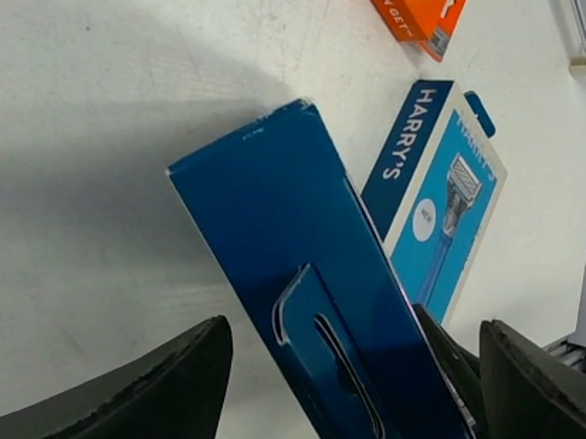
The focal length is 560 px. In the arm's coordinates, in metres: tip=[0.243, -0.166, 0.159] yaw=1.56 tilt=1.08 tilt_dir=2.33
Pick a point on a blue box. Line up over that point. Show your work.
Blue box: pixel (433, 185)
Going straight down, the gripper lands at: (357, 327)
Error right in the picture ~ 0.212 m
Error up in the picture ~ 0.019 m
Picture right, in the arm's axes = (cos(yaw), sin(yaw)) = (cos(1.56), sin(1.56)) = (0.011, 1.000)
Picture up, in the arm's axes = (-sin(yaw), cos(yaw)) = (-1.000, 0.011)
Move = error right * picture right + error up * picture up = 0.212 * (0.011, 1.000) + 0.019 * (-1.000, 0.011) = (-0.017, 0.212) m
Target = tip + move = (0.243, -0.166) + (-0.017, 0.212) = (0.226, 0.046) m
Distance to move = sqrt((-0.017)**2 + 0.212**2) = 0.213 m
Lined up already (within 0.02 m)? 0.213 >= 0.02, so no
